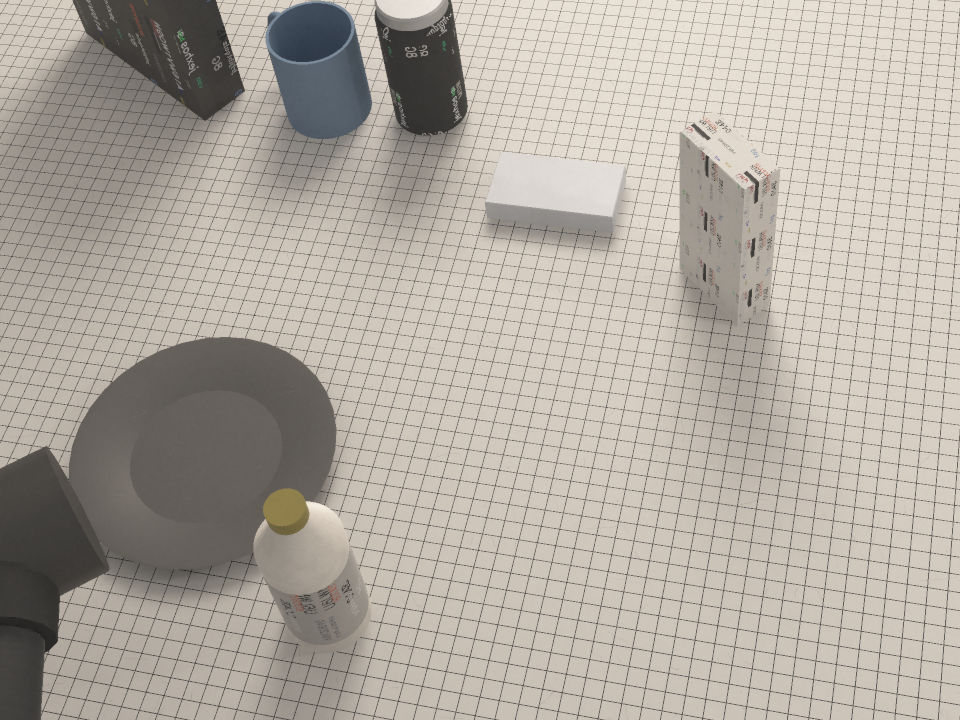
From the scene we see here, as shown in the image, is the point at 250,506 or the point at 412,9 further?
the point at 412,9

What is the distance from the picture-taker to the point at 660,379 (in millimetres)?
1299

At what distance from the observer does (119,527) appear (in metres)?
1.257

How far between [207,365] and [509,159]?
0.337 meters

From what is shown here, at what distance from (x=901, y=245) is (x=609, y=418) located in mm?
309

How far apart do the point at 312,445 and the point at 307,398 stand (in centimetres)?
4.7

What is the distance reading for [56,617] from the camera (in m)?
1.028

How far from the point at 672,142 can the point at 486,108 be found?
0.186 meters

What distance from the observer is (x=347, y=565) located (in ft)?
3.673

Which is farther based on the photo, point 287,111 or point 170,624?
point 287,111

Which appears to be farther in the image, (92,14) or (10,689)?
(92,14)

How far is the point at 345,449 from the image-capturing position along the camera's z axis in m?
1.292

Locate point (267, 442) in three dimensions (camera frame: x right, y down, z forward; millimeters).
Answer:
(-179, 69, 1300)

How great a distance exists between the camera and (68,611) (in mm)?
1232

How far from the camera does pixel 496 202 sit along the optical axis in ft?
4.594

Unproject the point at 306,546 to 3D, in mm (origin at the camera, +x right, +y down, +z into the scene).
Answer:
(-122, 131, 1083)

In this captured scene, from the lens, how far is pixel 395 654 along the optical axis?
46.50 inches
